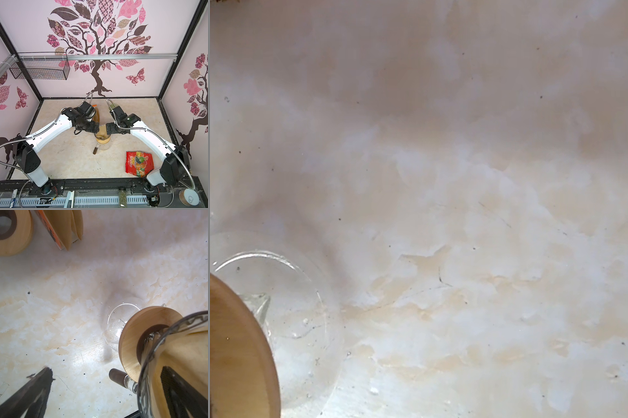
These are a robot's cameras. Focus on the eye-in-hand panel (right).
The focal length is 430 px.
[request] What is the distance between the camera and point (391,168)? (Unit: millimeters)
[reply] About 256 millimeters
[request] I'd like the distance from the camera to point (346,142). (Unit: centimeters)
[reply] About 25.6 centimeters
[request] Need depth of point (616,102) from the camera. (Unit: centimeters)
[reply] About 26.1 centimeters
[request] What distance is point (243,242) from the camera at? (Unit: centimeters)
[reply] About 25.2 centimeters
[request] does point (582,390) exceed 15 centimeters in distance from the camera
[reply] Yes
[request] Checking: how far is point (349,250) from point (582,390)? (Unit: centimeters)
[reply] About 14.8 centimeters
